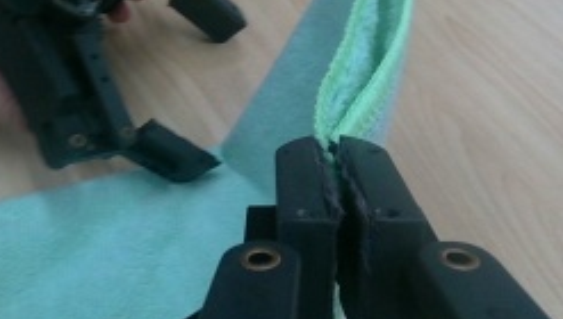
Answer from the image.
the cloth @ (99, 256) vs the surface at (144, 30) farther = surface at (144, 30)
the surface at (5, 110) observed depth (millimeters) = 211
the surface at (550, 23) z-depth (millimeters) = 310
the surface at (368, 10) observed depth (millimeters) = 161
